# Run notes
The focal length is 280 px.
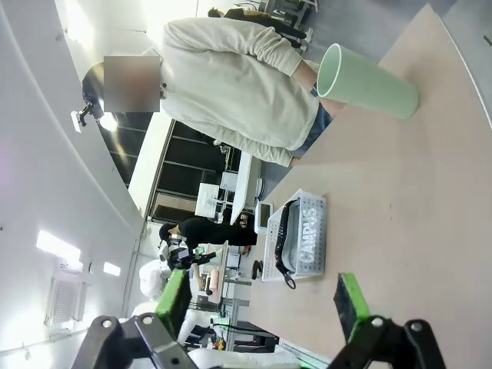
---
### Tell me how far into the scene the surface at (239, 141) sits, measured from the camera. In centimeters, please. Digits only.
100.6

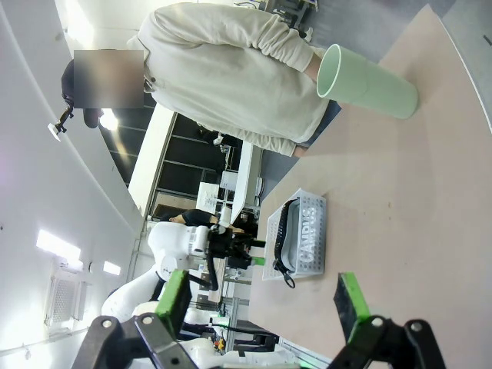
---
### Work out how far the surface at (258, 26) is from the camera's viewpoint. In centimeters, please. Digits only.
65.0

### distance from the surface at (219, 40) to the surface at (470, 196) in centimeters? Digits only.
68.9

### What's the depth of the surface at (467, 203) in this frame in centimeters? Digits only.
24.3

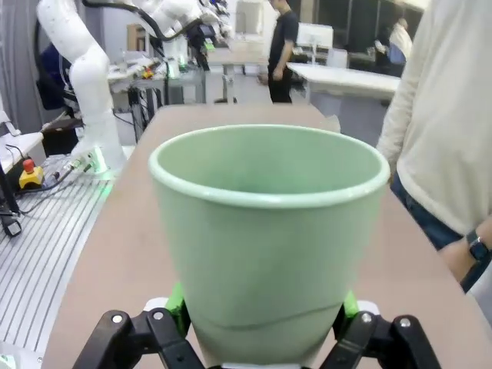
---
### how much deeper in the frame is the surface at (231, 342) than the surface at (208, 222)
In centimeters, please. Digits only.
2.7

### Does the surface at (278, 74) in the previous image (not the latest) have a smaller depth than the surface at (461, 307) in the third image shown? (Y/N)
N

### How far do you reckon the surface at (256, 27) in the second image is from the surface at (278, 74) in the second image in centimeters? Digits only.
16.0

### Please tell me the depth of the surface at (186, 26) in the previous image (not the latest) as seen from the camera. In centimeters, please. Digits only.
65.9

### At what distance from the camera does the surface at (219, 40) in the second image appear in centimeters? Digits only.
68.5

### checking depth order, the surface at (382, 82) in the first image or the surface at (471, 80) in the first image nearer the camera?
surface at (471, 80) in the first image

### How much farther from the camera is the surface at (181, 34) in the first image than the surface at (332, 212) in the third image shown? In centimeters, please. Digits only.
63.7

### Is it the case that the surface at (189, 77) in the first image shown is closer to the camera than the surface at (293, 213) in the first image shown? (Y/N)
N

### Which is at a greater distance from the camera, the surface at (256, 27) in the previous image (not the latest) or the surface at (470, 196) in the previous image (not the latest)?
surface at (256, 27) in the previous image (not the latest)

